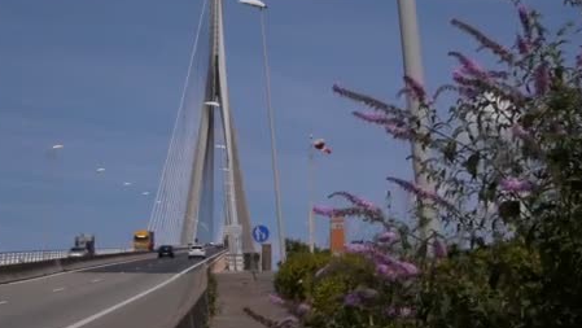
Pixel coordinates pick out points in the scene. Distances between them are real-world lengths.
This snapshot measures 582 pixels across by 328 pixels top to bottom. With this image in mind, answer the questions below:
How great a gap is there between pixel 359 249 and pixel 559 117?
1.44 metres

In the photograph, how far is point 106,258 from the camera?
75457 millimetres

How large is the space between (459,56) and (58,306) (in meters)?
21.9

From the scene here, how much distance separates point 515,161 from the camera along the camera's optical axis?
6208mm

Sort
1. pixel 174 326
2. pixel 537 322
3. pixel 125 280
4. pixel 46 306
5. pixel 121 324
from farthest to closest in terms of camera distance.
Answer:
pixel 125 280 → pixel 46 306 → pixel 121 324 → pixel 174 326 → pixel 537 322

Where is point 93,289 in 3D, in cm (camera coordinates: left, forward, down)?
(653, 3685, 416)

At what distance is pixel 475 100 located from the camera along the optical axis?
6466mm

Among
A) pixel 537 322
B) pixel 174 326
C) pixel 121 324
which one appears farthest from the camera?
pixel 121 324

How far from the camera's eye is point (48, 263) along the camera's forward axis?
54281mm

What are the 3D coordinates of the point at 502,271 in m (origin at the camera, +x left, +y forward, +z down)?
(-1.21, 6.31, 0.61)

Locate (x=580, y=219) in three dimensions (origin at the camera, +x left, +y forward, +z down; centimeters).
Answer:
(-155, 592, 30)

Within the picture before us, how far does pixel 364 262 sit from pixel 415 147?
0.82 metres

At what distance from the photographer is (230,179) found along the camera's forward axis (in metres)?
68.7

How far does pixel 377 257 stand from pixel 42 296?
88.2ft

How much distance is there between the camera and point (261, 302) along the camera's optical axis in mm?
27529

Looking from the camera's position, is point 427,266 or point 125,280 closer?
point 427,266

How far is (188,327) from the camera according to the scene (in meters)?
14.1

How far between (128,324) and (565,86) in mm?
15956

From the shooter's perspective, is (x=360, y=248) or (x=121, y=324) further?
(x=121, y=324)

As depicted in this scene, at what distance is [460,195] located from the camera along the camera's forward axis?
21.2 feet

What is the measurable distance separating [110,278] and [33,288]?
10.8m

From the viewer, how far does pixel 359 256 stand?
6900 mm
